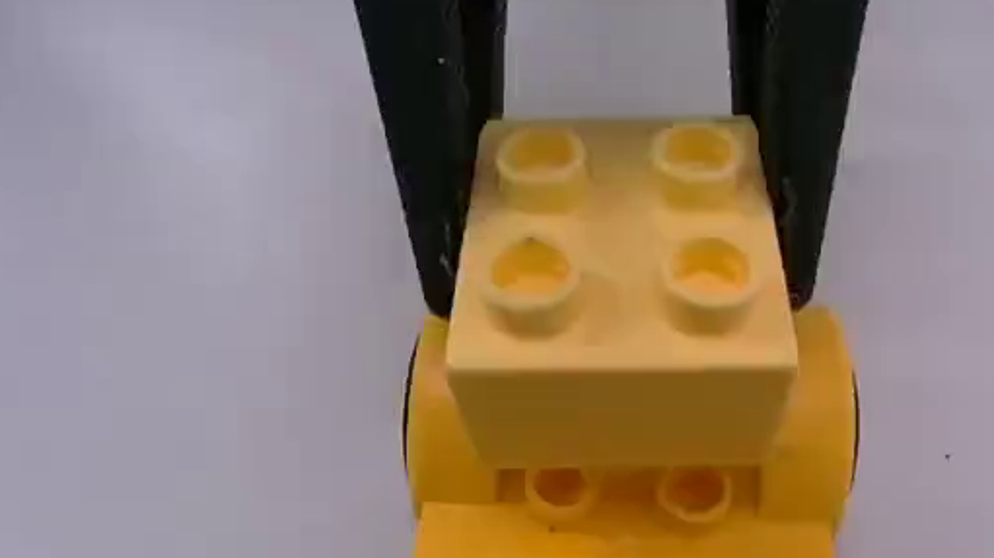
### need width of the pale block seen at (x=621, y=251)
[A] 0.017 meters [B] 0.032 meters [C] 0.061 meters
[B] 0.032 meters

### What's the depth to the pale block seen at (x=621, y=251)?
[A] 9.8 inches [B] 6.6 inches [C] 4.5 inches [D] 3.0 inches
[D] 3.0 inches

